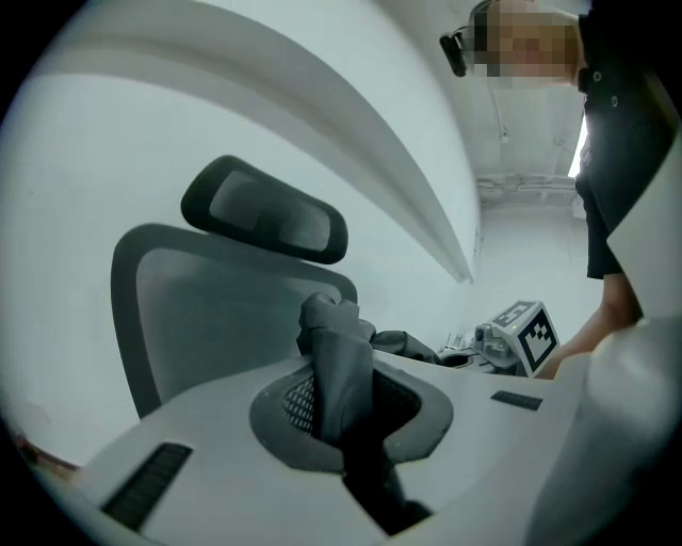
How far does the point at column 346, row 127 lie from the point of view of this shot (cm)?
The depth of the point at column 346, row 127 is 40.3 cm.
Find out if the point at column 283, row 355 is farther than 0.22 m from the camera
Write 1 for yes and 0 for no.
1
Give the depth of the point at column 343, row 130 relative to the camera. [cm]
The point at column 343, row 130 is at a depth of 41.8 cm.
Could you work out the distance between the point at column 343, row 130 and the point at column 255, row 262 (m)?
The vector from the point at column 343, row 130 to the point at column 255, row 262 has a length of 0.489 m.
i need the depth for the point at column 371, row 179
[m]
Measured from the camera, the point at column 371, row 179 is 0.561 m away.
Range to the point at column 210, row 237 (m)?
The distance between the lens and the point at column 210, row 237 is 0.233 m.
